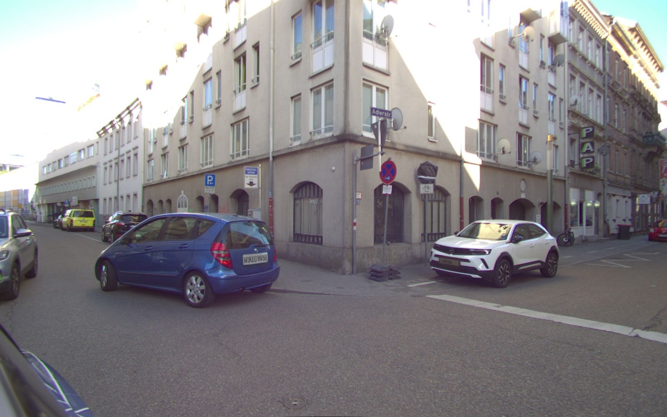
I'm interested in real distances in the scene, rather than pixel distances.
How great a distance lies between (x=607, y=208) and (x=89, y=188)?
48.5m

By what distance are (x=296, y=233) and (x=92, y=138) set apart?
38.4 metres

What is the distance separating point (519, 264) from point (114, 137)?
35.9m

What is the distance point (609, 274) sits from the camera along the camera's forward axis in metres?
10.1

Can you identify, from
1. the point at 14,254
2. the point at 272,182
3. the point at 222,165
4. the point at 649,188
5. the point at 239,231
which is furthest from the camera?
the point at 649,188

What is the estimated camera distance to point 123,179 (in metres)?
29.9

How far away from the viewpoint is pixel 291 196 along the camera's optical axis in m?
11.3

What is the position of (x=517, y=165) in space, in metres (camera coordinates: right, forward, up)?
(8.59, 15.70, 1.85)

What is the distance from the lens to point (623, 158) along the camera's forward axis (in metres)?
26.8

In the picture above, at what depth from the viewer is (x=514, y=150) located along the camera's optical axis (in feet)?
50.5

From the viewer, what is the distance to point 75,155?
144 ft

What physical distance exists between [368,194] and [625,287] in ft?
20.9

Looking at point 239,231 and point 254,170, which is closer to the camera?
point 239,231

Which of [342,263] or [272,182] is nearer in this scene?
[342,263]

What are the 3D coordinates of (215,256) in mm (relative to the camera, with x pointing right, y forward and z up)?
(-1790, 5504, -753)

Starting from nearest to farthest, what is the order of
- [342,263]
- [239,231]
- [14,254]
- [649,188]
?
1. [239,231]
2. [14,254]
3. [342,263]
4. [649,188]

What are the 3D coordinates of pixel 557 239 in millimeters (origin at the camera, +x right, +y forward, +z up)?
(6358, 9618, -872)

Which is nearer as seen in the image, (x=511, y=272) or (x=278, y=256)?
(x=278, y=256)

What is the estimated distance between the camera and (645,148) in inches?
1227

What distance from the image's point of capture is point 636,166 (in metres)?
29.4

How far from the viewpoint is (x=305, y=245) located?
10.8 meters

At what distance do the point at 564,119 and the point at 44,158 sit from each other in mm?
72466

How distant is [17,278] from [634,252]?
23.1m
